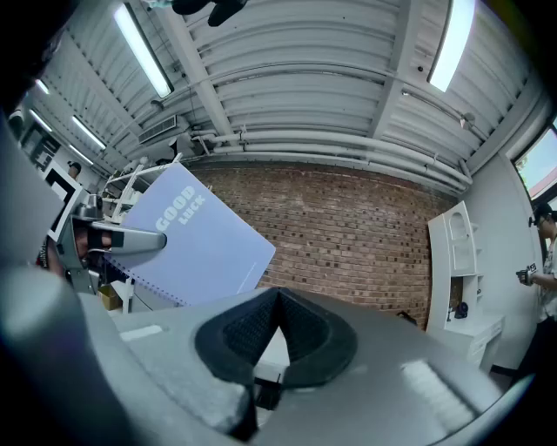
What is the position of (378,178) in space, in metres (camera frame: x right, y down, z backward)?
(1.282, -0.571, -1.419)

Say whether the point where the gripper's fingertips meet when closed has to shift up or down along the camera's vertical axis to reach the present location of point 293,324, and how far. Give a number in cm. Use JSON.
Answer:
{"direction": "down", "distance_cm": 2.3}

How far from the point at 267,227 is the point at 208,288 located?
1177 millimetres

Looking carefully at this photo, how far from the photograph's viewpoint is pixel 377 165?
1.310 meters

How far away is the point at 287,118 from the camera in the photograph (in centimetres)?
139.9

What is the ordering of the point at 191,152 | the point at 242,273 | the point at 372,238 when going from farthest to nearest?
the point at 191,152, the point at 372,238, the point at 242,273

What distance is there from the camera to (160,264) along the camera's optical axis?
15.1cm

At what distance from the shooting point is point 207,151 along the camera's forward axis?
1.636m

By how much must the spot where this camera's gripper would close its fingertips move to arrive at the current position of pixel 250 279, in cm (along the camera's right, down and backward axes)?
(-4.6, 5.2, -12.2)

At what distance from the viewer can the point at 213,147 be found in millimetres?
1579

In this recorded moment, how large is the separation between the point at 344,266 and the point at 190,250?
4.181ft

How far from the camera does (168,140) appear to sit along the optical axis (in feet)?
4.686

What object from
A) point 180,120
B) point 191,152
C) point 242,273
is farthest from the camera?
point 191,152

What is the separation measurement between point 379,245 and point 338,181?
848mm

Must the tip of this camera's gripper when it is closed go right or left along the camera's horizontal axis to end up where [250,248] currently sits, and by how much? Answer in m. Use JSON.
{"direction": "left", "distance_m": 0.045}

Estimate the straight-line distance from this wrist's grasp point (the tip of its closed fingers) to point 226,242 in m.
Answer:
0.133

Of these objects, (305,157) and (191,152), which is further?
(191,152)

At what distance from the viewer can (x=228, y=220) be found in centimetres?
21.5

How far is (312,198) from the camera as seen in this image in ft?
4.656

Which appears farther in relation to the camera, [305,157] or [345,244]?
[305,157]

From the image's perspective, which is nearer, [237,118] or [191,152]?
[237,118]

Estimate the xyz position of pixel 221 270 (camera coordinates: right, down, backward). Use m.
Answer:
(-0.096, 0.081, -0.203)

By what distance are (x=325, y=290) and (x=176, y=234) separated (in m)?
1.243

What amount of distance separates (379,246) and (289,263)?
0.936m

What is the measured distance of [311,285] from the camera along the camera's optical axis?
1.118 metres

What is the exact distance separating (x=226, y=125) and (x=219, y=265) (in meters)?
1.979

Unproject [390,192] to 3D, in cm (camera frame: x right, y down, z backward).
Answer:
(138.3, -36.5, -132.8)
